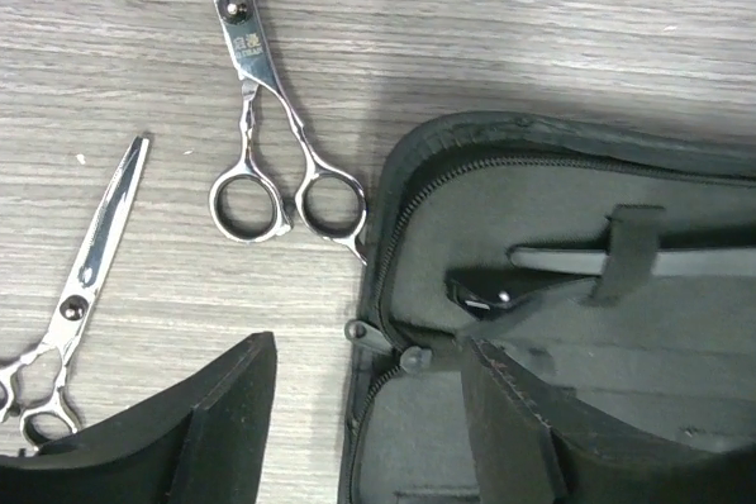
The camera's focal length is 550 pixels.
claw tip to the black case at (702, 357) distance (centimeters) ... 15.4
